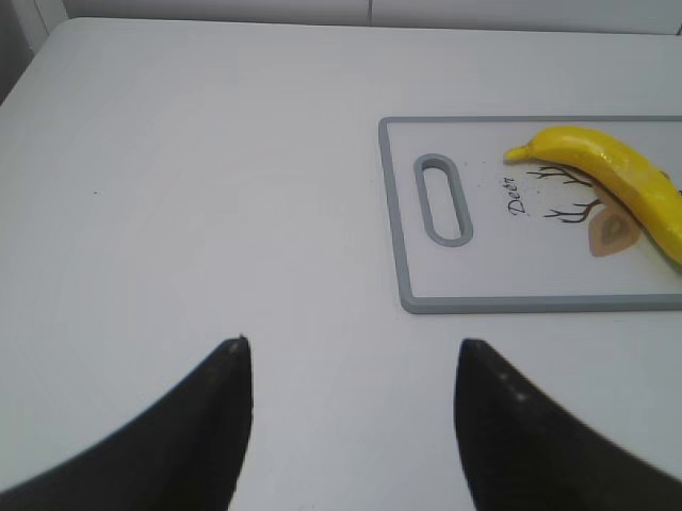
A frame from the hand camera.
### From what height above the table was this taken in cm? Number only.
33.9

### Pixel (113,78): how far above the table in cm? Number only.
0.0

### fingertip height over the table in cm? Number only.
22.6

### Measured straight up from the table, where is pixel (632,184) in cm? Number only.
3.2

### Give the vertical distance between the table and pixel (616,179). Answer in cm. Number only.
2.7

